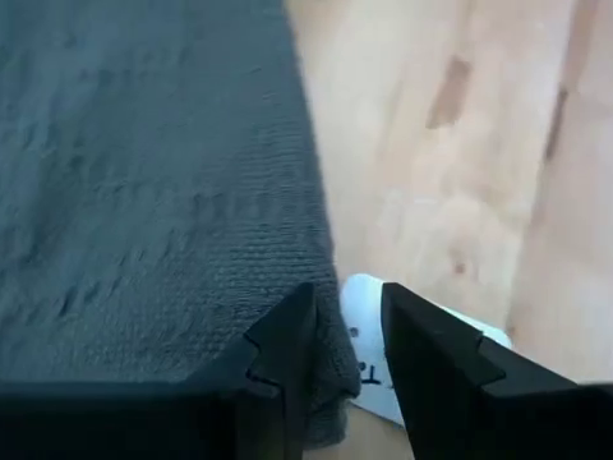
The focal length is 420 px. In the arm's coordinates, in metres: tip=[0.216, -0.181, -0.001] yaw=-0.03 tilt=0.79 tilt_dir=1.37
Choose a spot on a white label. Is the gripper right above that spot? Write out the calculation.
White label: at (368, 307)
Going straight down, the gripper lands at: (344, 314)
Error right in the picture ≈ 0.007 m
Error up in the picture ≈ 0.002 m
Picture right, in the arm's axes = (cos(yaw), sin(yaw)) = (cos(-0.03), sin(-0.03)) = (1.000, -0.030)
Picture up, in the arm's axes = (-sin(yaw), cos(yaw)) = (0.030, 1.000)
Move = error right · picture right + error up · picture up = 0.007 · (1.000, -0.030) + 0.002 · (0.030, 1.000) = (0.007, 0.002) m
Target = tip + move = (0.216, -0.181) + (0.007, 0.002) = (0.223, -0.179) m
Distance to move = √(0.007² + 0.002²) = 0.007 m
Lined up (within 0.02 m)? 0.007 < 0.02, so yes
